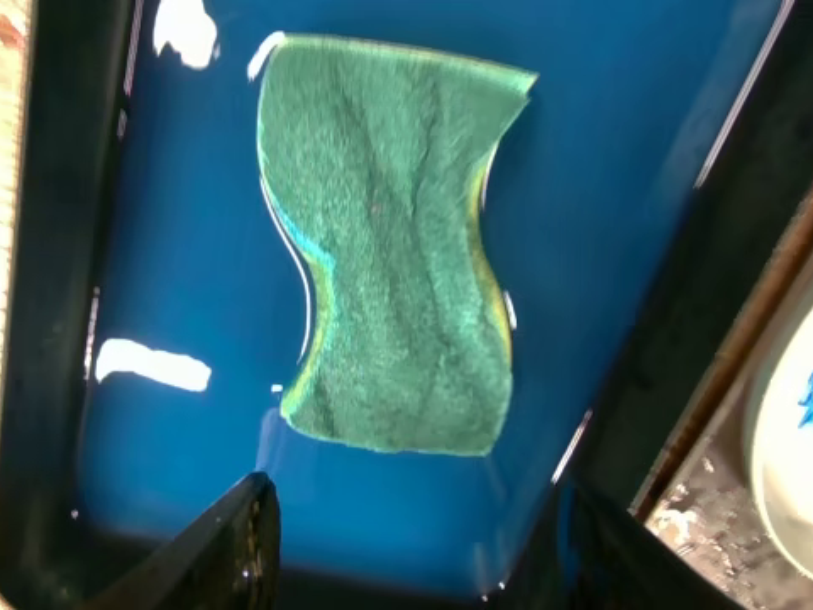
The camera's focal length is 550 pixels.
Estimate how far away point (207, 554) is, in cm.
7.0
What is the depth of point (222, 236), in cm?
17.4
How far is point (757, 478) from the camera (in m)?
0.22
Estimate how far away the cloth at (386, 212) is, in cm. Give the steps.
Physical span ≈ 11.5 cm
Opposite edges: (368, 449), (399, 46)
Span in pixels = √((399 - 368)² + (449 - 46)²) = 404 px
Distance = focal length × physical span / span in pixels = 550 × 11.5 / 404 = 15.7 cm
